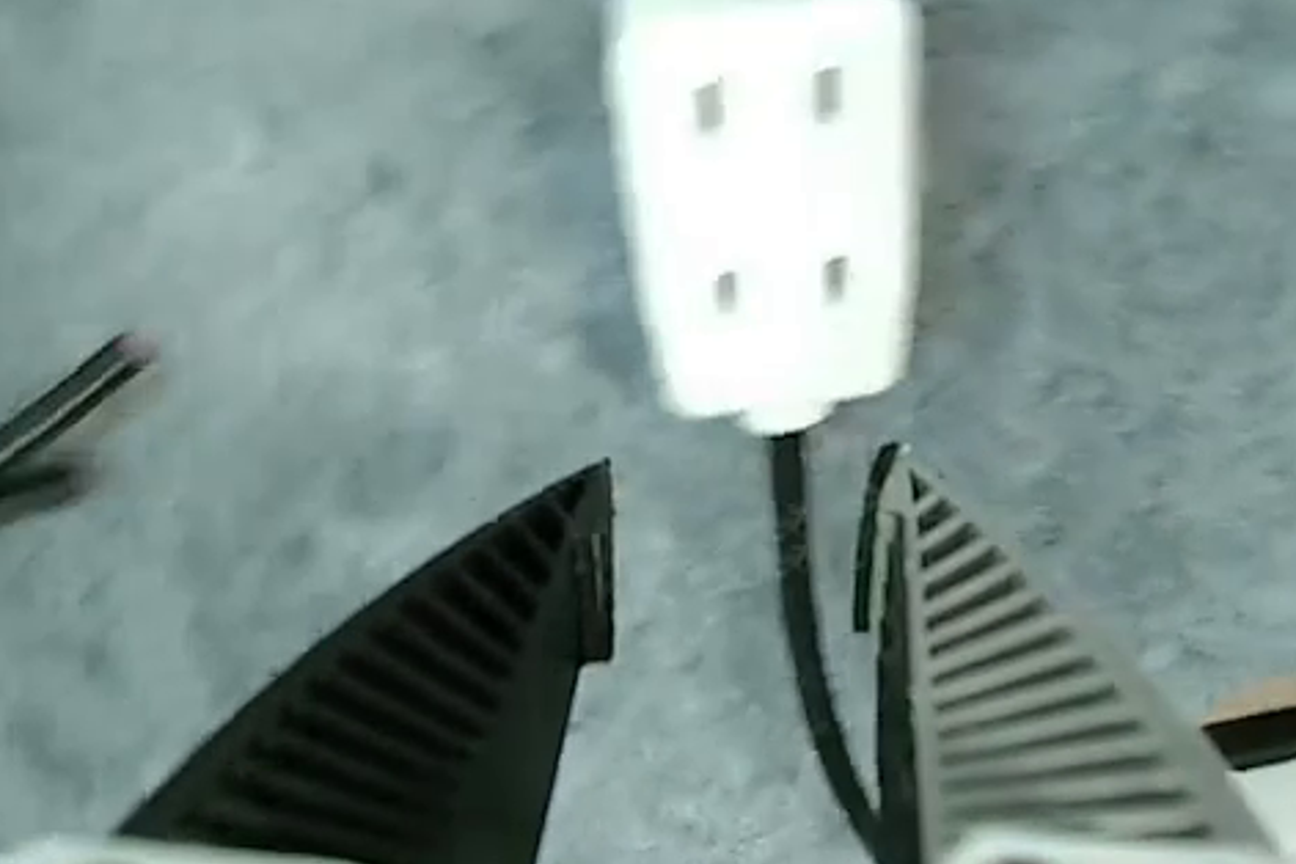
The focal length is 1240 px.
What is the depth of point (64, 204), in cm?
14.7
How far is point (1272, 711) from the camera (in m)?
0.205
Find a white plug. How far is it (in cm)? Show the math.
Position in the image: (763, 78)
Opposite edges: (623, 191), (917, 191)
Size in pixels = 917 − 623 = 294 px
Actual size ≈ 3.0 cm
Distance from the camera = focal length × actual size / size in pixels = 1240 × 3.0 / 294 = 12.7 cm
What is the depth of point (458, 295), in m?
0.156
